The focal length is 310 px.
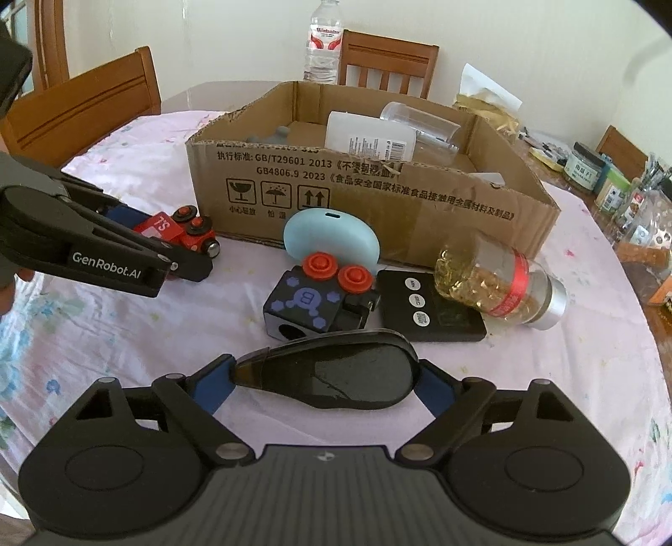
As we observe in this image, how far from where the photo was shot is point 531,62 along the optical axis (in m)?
0.838

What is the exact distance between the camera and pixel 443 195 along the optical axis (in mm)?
170

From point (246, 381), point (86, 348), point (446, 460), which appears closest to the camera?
point (446, 460)

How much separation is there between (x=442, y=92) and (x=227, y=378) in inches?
54.70

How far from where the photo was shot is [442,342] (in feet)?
0.587

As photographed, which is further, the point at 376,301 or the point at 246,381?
the point at 376,301

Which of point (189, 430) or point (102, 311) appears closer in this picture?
point (189, 430)

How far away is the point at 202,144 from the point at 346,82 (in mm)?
1183

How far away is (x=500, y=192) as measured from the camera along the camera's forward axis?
15.9cm

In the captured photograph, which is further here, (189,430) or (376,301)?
(376,301)

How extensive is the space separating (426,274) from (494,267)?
0.057 meters

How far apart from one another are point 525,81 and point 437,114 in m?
1.138

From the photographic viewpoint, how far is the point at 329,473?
50mm

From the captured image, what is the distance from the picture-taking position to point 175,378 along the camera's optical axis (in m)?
0.094

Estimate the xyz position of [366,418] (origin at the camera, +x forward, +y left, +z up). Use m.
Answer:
(0.146, -0.020, -0.065)

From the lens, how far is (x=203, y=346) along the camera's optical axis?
165 millimetres

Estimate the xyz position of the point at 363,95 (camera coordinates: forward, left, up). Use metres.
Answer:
(0.338, -0.047, 0.242)

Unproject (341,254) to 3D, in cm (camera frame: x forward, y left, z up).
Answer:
(17.8, -0.9, 1.9)

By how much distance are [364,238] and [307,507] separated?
14.8 cm

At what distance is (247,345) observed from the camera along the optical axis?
169 millimetres

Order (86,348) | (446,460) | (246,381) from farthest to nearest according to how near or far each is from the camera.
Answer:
(86,348) > (246,381) > (446,460)

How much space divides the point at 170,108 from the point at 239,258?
1.556 ft

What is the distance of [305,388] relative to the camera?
12.4 centimetres
